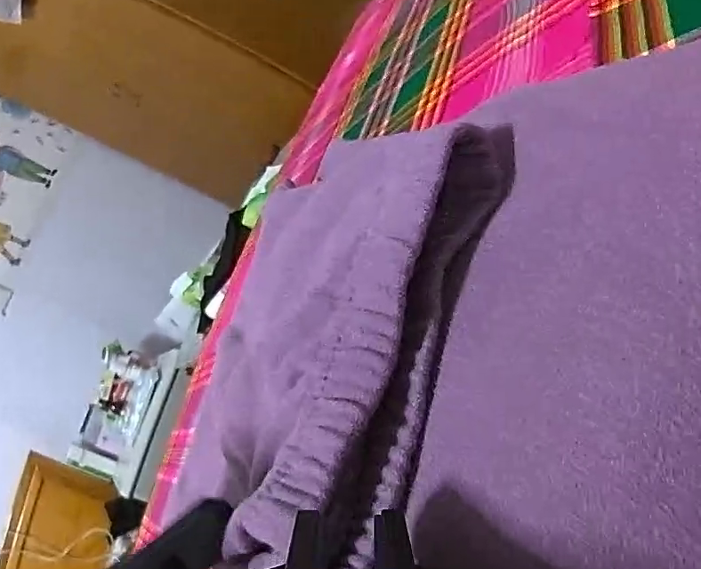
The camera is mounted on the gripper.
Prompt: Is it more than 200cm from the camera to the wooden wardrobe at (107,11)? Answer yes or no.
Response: No

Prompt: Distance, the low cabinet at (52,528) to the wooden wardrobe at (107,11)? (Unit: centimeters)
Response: Approx. 146.6cm

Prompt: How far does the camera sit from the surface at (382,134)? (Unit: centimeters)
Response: Approx. 31.6cm

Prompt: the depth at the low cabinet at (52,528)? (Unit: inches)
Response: Approx. 53.8in

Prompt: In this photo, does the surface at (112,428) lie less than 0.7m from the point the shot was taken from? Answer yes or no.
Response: No

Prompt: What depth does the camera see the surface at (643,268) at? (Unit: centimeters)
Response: Approx. 9.1cm

